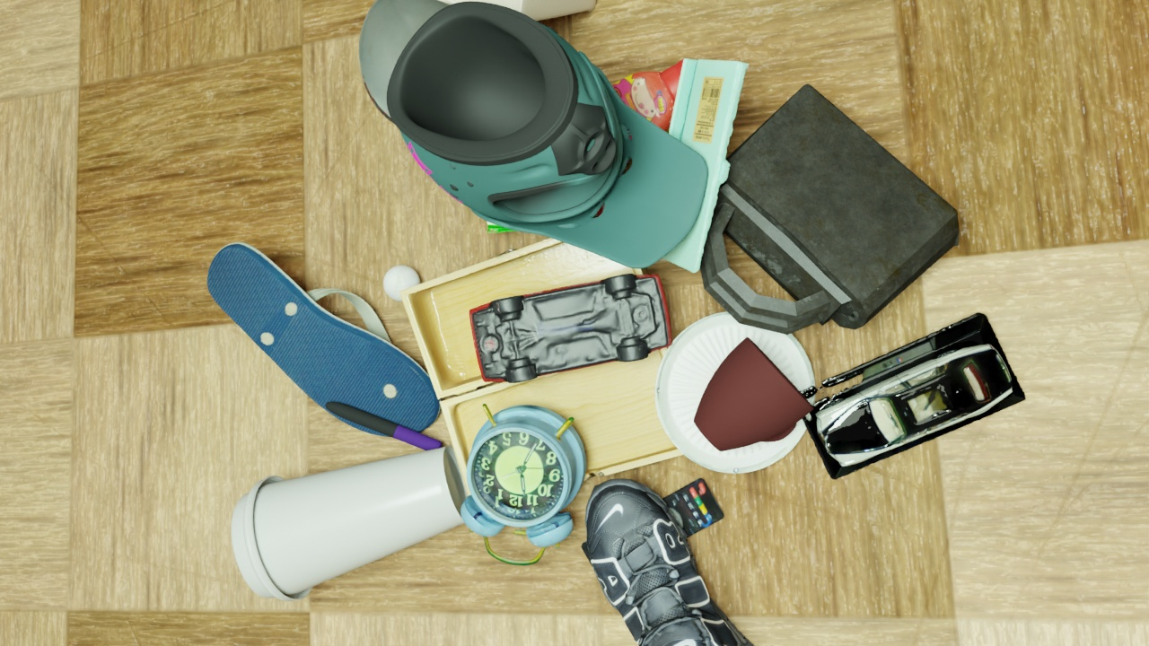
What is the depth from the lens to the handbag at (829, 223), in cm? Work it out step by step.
Opposite edges: (888, 151), (728, 313)
Physical size across the view: about 21.3 cm
Apparent size = sqrt((888 - 728)^2 + (313 - 151)^2) = 228 px
Focal length: about 820 px
Depth = focal length * physical size / apparent size = 820 * 21.3 / 228 = 76.6 cm
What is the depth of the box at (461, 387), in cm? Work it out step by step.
Opposite edges: (541, 240), (607, 475)
Physical size across the view: about 25.0 cm
Apparent size = sqrt((607 - 541)^2 + (475 - 240)^2) = 244 px
Depth = focal length * physical size / apparent size = 820 * 25.0 / 244 = 84.0 cm
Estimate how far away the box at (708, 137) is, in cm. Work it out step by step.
Opposite edges: (714, 59), (677, 266)
Physical size across the view: about 19.7 cm
Apparent size = sqrt((714 - 677)^2 + (266 - 59)^2) = 210 px
Depth = focal length * physical size / apparent size = 820 * 19.7 / 210 = 76.9 cm
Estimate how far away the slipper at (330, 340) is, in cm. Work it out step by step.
Opposite edges: (229, 244), (418, 431)
Physical size across the view: about 29.4 cm
Apparent size = sqrt((418 - 229)^2 + (431 - 244)^2) = 266 px
Depth = focal length * physical size / apparent size = 820 * 29.4 / 266 = 90.6 cm
